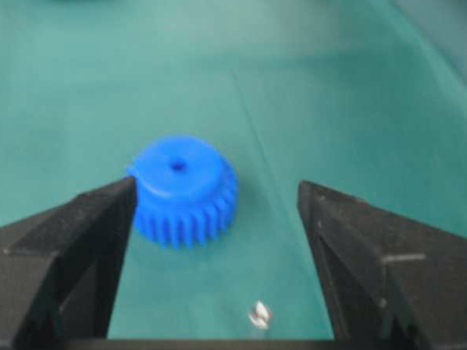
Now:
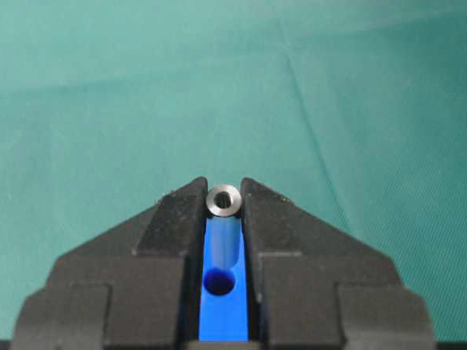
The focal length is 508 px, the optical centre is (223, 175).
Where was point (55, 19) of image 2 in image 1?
[72, 48]
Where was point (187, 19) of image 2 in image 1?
[165, 50]
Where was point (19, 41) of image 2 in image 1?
[46, 60]
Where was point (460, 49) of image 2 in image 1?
[349, 70]
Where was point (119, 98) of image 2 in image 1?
[116, 93]
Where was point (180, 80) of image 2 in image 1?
[158, 84]
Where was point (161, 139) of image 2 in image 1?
[144, 116]
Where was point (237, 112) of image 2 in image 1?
[197, 102]
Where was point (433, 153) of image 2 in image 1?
[326, 125]
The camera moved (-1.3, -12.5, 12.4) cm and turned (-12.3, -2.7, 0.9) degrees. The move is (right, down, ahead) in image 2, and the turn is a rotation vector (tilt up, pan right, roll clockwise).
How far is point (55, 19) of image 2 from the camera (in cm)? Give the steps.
In image 1: (72, 48)
Lens distortion: small
Corrected for the turn = (72, 48) rotated by (12.3, 2.7, -0.9) degrees = (84, -71)
Parallax in y = -71 − 19 = -90 px
Pixels from centre = -71 − 175 = -246 px
Depth = (focal length × move down − pixels from centre × move ahead) ÷ parallax = (508 × (-12.5) − (-246) × 12.4) ÷ (-90) = (-6350 − (-3050.4)) ÷ (-90) = -3299.6 ÷ (-90) = 36.7 cm
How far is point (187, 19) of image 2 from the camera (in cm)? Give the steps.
In image 1: (165, 50)
Lens distortion: small
Corrected for the turn = (165, 50) rotated by (12.3, 2.7, -0.9) degrees = (183, -72)
Parallax in y = -72 − 19 = -91 px
Pixels from centre = -72 − 175 = -247 px
Depth = (focal length × move down − pixels from centre × move ahead) ÷ parallax = (508 × (-12.5) − (-247) × 12.4) ÷ (-91) = (-6350 − (-3062.8)) ÷ (-91) = -3287.2 ÷ (-91) = 36.1 cm
